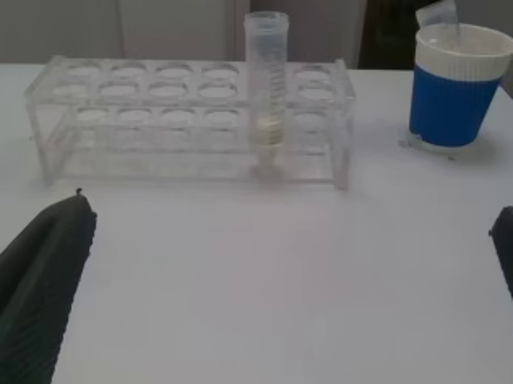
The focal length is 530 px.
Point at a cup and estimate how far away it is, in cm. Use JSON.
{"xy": [465, 55], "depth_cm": 39.5}
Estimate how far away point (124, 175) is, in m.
0.42
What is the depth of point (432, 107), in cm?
43.8
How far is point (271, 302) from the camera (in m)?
0.32
